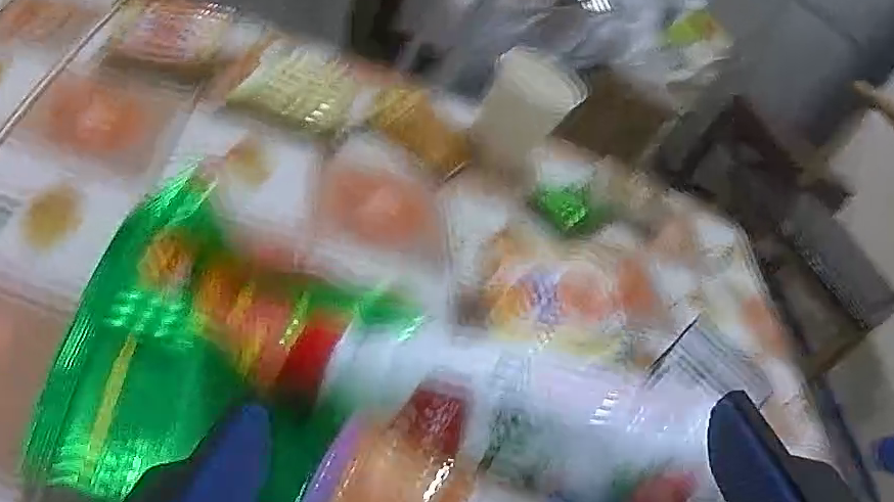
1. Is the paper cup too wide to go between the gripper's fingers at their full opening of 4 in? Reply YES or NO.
NO
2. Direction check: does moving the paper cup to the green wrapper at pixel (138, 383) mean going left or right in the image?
left
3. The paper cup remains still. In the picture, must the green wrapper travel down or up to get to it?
up
